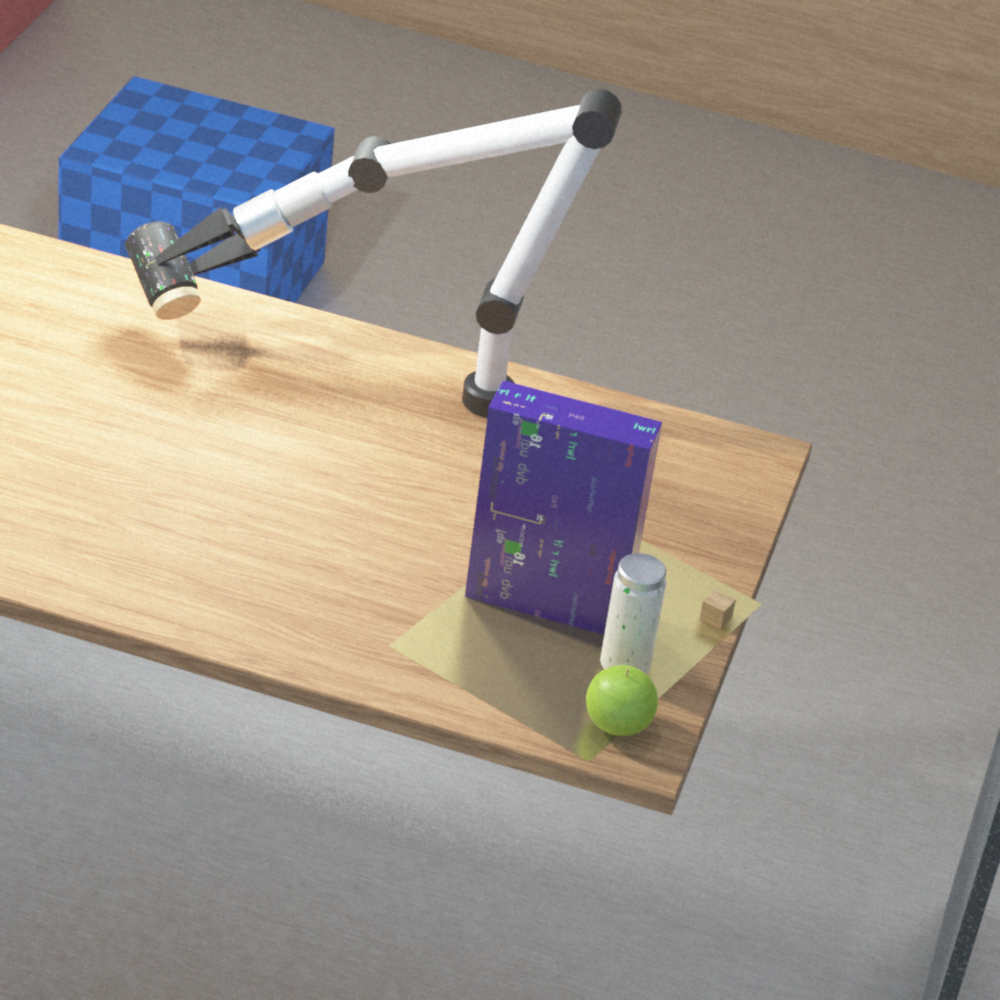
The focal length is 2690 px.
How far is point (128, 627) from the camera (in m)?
3.13
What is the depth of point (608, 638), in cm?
312.7
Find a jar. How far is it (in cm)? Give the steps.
Location: (634, 612)
Edges: (626, 664), (644, 554)
Apparent span = √((644 − 626)² + (664 − 554)²) = 111 px
True span ≈ 13.4 cm
Depth = focal length × true span / apparent span = 2690 × 13.4 / 111 = 324.7 cm
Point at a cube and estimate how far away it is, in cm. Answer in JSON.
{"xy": [717, 609], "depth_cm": 322.7}
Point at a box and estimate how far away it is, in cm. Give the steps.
Location: (558, 504)
Edges: (478, 487), (642, 530)
Apparent span = √((642 − 478)² + (530 − 487)²) = 170 px
True span ≈ 19.9 cm
Depth = focal length × true span / apparent span = 2690 × 19.9 / 170 = 314.9 cm
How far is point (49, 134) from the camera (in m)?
5.39
